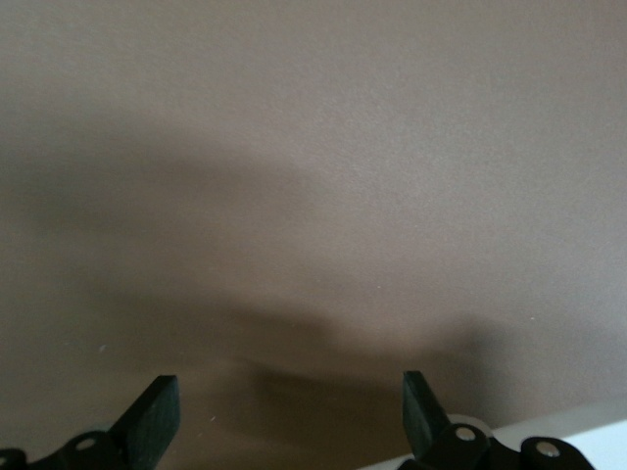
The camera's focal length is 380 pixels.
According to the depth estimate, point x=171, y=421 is 14.4 centimetres from the camera.
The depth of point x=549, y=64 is 17.6 centimetres.
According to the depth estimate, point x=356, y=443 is 20.7 centimetres from the camera.
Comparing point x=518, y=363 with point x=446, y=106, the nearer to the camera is point x=446, y=106.
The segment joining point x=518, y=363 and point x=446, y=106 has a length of 14.6 centimetres.
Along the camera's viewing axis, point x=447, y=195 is 18.4 centimetres out.
